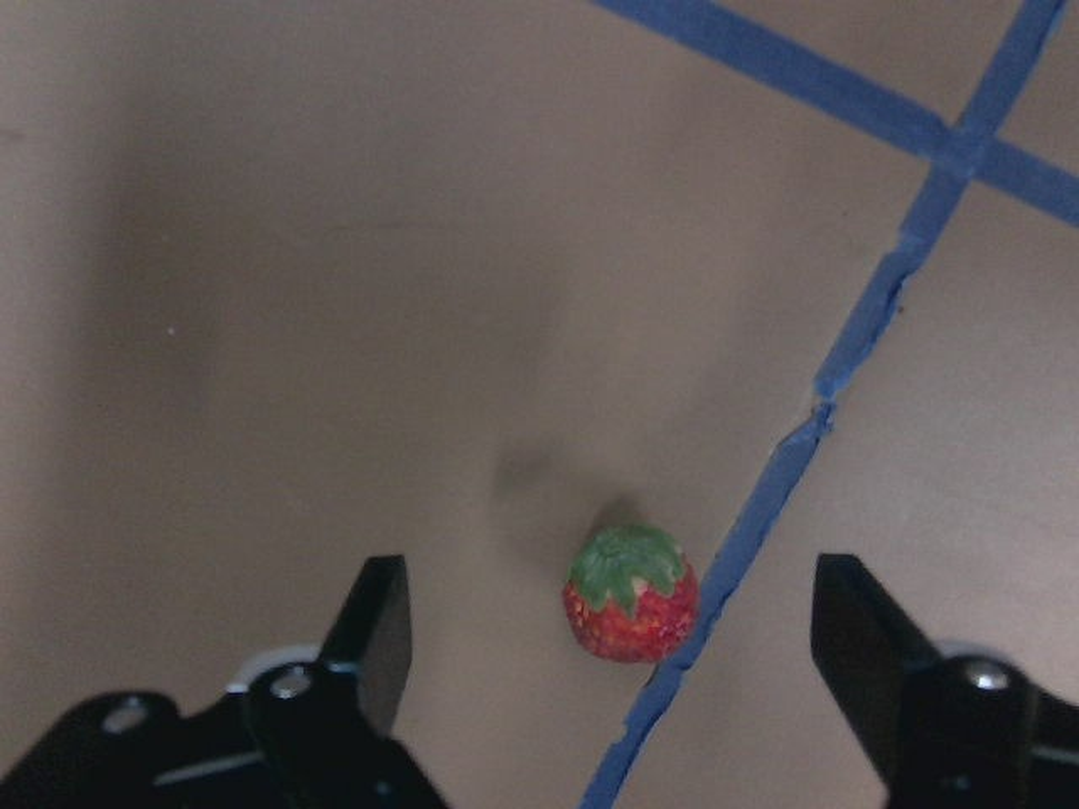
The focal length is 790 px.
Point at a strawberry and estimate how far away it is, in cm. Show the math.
Location: (631, 594)
Edges: (563, 594), (698, 594)
Size in pixels = 698 - 563 = 135 px
True size ~ 3.1 cm
Distance = focal length * true size / size in pixels = 790 * 3.1 / 135 = 18.1 cm
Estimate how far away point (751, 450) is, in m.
0.194
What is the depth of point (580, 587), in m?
0.181
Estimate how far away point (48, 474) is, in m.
0.184
